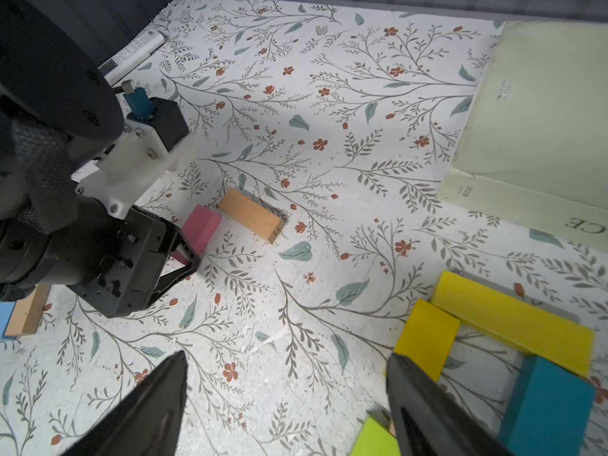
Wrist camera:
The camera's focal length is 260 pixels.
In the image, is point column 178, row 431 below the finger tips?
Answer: Yes.
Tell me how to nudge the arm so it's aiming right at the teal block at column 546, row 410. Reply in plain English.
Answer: Roughly 15.5 cm right and 7.6 cm down.
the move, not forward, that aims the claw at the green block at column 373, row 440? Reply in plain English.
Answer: Jog 5.5 cm right and 10.6 cm down.
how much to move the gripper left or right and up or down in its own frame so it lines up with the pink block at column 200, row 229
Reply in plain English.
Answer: Move the gripper 9.7 cm left and 3.9 cm down.
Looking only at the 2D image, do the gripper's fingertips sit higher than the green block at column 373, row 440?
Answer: Yes.
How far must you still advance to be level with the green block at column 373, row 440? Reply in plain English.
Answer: 2.9 cm along the approach axis.
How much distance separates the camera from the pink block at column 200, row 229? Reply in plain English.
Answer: Depth: 27.3 cm.
